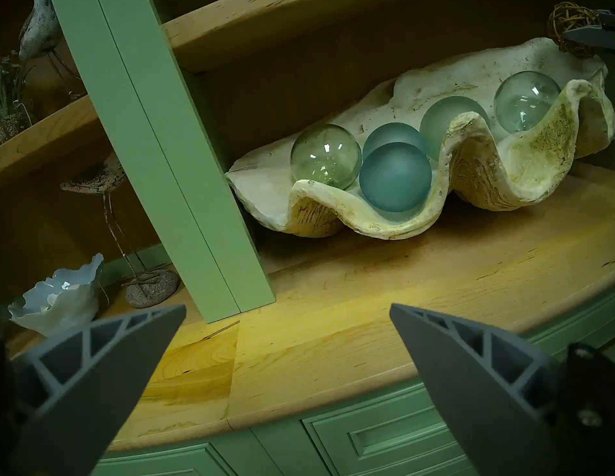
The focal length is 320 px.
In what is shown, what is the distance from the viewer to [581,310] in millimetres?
265

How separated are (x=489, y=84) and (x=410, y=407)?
1.617 ft

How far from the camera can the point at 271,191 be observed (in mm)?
440

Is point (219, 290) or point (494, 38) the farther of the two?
point (494, 38)

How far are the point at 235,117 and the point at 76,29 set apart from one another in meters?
0.345

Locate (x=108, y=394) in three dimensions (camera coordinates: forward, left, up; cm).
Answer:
(6.9, 4.8, -3.9)

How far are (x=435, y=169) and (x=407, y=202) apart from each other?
0.234 ft

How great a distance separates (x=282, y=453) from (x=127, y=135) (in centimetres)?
37.2

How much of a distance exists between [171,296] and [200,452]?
0.279m

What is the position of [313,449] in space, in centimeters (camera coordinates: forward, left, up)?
(30.1, -0.8, -21.2)

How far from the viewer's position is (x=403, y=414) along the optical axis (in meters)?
0.293

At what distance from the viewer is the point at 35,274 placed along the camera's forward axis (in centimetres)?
66.1

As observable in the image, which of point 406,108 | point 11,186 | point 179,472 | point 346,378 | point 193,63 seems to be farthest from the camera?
point 11,186

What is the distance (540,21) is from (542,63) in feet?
0.934

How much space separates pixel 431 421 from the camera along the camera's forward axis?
30.7 cm

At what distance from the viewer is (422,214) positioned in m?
0.341

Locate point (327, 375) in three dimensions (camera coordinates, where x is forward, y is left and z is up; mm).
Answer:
(288, -19, -127)

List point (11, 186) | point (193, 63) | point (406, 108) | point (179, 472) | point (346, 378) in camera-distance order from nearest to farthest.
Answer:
point (346, 378) < point (179, 472) < point (193, 63) < point (406, 108) < point (11, 186)

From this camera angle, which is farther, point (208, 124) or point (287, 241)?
point (287, 241)

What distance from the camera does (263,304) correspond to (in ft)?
1.354

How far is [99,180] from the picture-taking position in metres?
0.432

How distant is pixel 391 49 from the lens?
577 mm

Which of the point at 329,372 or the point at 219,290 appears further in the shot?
the point at 219,290
